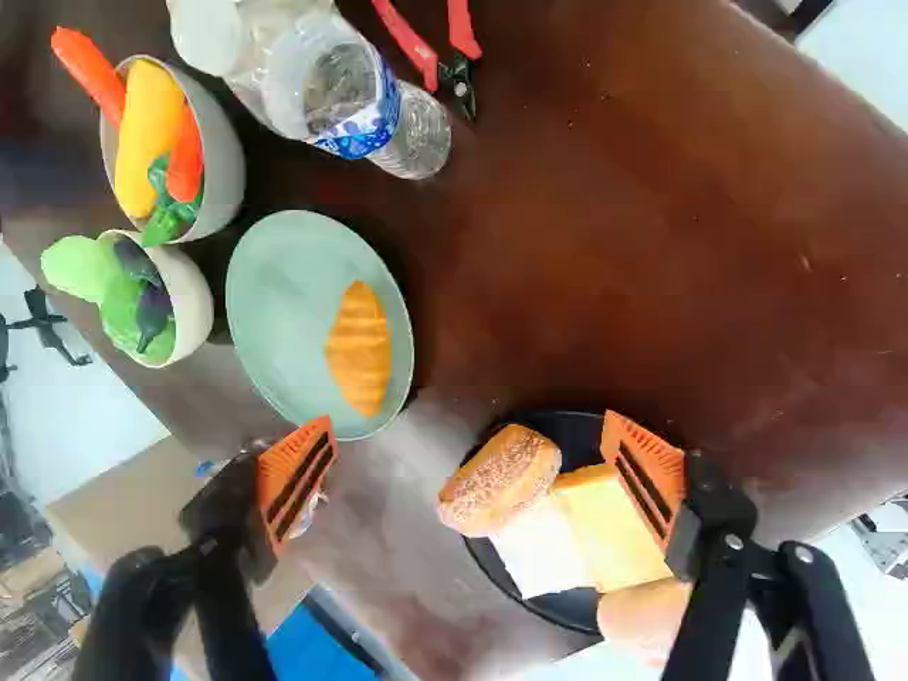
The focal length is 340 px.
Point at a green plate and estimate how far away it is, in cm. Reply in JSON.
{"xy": [294, 263], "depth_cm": 36.4}
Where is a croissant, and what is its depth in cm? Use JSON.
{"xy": [358, 346], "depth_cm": 32.7}
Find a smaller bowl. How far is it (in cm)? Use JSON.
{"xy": [222, 152], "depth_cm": 31.1}
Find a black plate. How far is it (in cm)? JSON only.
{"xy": [575, 432], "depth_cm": 30.3}
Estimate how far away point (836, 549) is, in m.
0.879
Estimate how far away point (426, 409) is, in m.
0.367
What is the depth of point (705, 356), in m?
0.255
